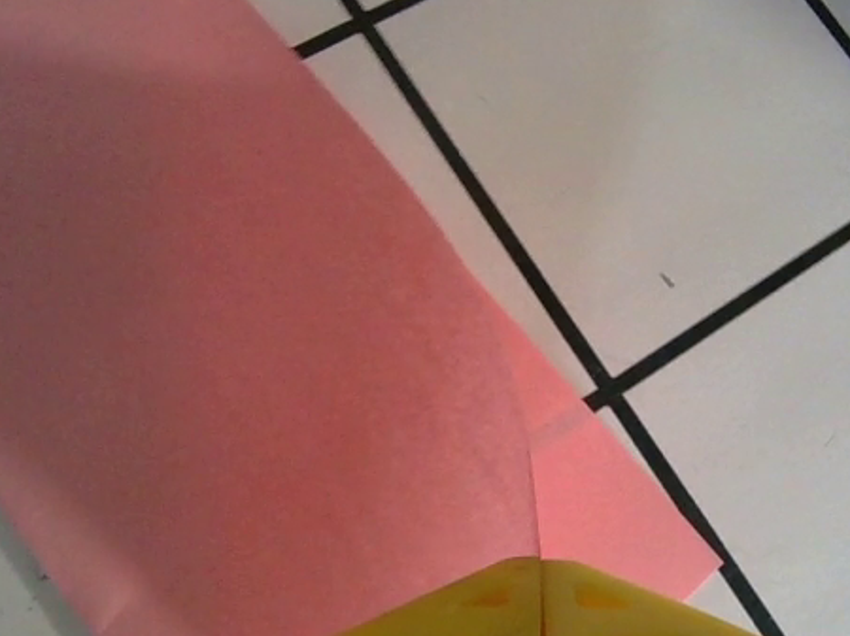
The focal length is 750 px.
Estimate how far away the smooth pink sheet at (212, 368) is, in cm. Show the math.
Actual size ≈ 9.9 cm
Edge pixels: (17, 528), (417, 202)
Size in pixels = √((417 - 17)² + (528 - 202)²) = 516 px
Depth = focal length · actual size / size in pixels = 750 · 9.9 / 516 = 14.4 cm
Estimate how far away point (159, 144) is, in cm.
15.7
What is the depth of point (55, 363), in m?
0.145
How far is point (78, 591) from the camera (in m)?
0.137
